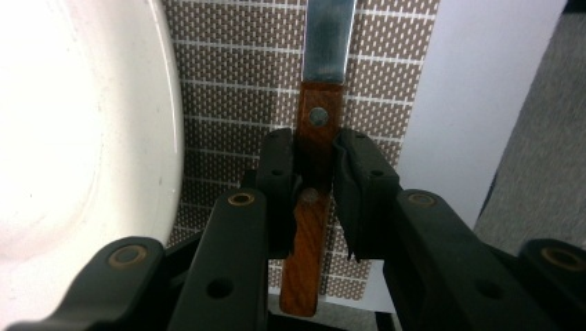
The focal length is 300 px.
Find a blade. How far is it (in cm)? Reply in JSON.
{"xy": [331, 13], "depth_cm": 9.0}
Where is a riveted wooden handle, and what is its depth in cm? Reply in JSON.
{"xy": [315, 133], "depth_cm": 9.3}
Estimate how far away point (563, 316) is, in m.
0.051
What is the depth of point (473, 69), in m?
0.089
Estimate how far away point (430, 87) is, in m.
0.093
